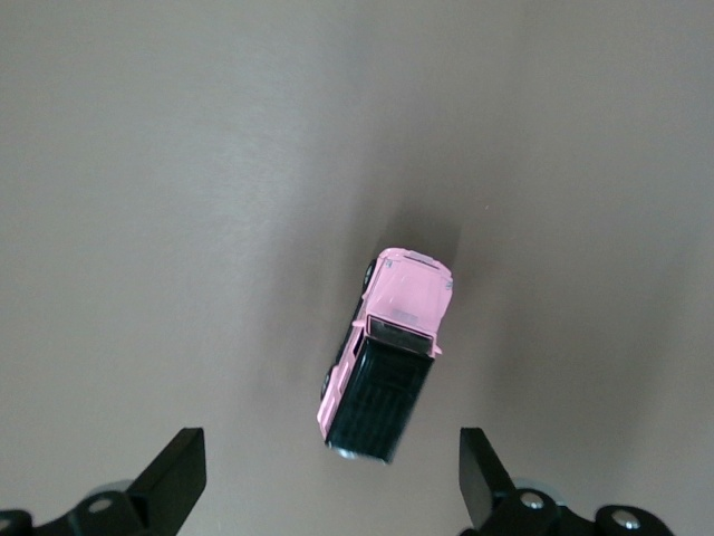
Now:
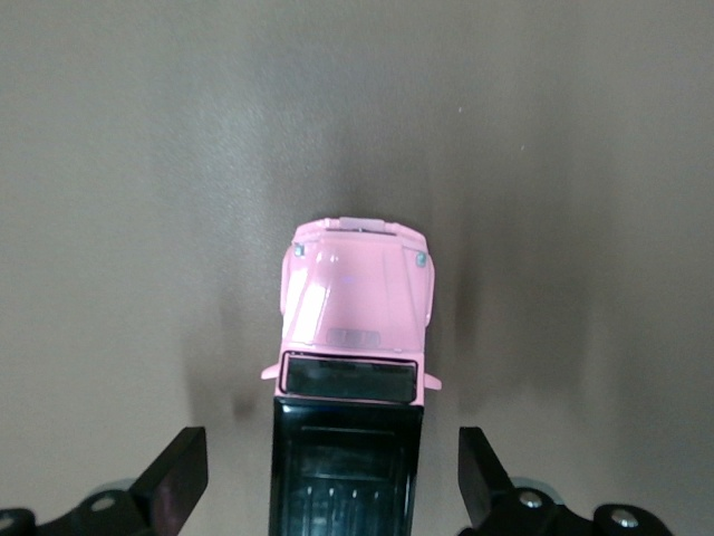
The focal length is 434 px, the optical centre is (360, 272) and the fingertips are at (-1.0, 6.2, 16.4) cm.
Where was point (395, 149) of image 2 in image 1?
[444, 218]
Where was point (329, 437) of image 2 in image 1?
[384, 362]
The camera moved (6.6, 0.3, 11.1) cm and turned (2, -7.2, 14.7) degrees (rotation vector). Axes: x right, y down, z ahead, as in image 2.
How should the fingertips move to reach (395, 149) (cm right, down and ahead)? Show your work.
Match in image 1: (444, 218)
Lens distortion: small
Without the rotation = (444, 218) rotated by (-2, 7.2, -14.7) degrees = (486, 205)
Parallax in x = 486 - 395 = 91 px
Pixels from centre = 486 - 360 = 126 px
Depth = (focal length × move right - pixels from centre × move ahead) / parallax = (434 × 6.6 - 126 × 11.1) / 91 = (2864.4 - 1398.6) / 91 = 1465.8 / 91 = 16.1 cm
Right of the camera = (x - centre x) × depth / focal length = (395 - 360) × 16.1 / 434 = 1.3 cm
Down from the camera = (y - centre y) × depth / focal length = (149 - 272) × 16.1 / 434 = -4.6 cm
Offset = (right, down, depth) - fingertips = (1.3, -4.6, 16.1) - (-1.0, 6.2, 16.4) = (2.3, -10.8, -0.3) cm
Is that point where the fingertips would close? no
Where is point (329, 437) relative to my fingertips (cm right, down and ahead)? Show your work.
Match in image 1: (384, 362)
Lens distortion: small
Without the rotation = (384, 362) rotated by (-2, 7.2, -14.7) degrees = (464, 363)
Parallax in x = 464 - 329 = 135 px
Pixels from centre = 464 - 360 = 104 px
Depth = (focal length × move right - pixels from centre × move ahead) / parallax = (434 × 6.6 - 104 × 11.1) / 135 = (2864.4 - 1154.4) / 135 = 1710 / 135 = 12.7 cm
Right of the camera = (x - centre x) × depth / focal length = (329 - 360) × 12.7 / 434 = -0.9 cm
Down from the camera = (y - centre y) × depth / focal length = (437 - 272) × 12.7 / 434 = 4.8 cm
Offset = (right, down, depth) - fingertips = (-0.9, 4.8, 12.7) - (-1.0, 6.2, 16.4) = (0.1, -1.4, -3.7) cm
Is that point where the fingertips would close? maybe
